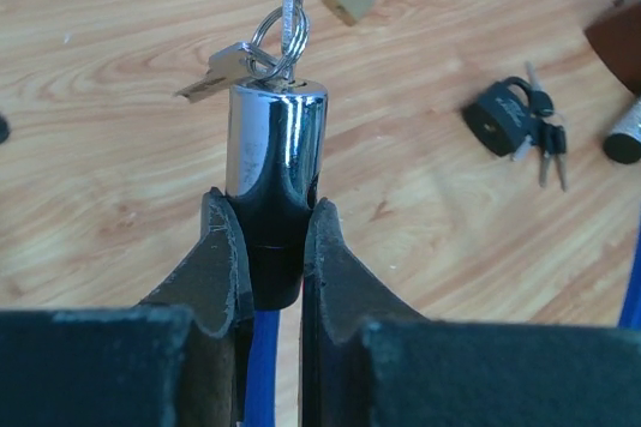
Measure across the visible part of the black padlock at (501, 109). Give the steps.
Physical size ≈ 5.4 cm
Edge pixels: (485, 90), (524, 137)
Size in pixels = √((524 − 485)² + (137 − 90)²) = 61 px
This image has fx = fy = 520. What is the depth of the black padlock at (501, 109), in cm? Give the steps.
Distance = focal length × physical size / size in pixels = 520 × 5.4 / 61 = 46.0 cm
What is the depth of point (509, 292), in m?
0.430
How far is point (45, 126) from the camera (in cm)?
34.1
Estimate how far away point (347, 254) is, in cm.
10.1
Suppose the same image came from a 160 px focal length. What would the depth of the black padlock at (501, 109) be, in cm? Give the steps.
Distance = focal length × physical size / size in pixels = 160 × 5.4 / 61 = 14.2 cm
